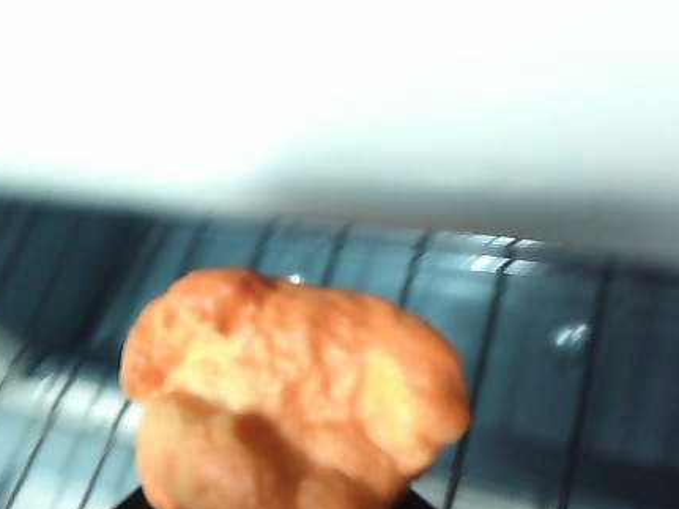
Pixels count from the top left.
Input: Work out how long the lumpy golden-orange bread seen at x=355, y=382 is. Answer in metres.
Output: 0.046 metres
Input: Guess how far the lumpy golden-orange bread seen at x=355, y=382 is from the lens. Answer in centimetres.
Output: 9.4 centimetres
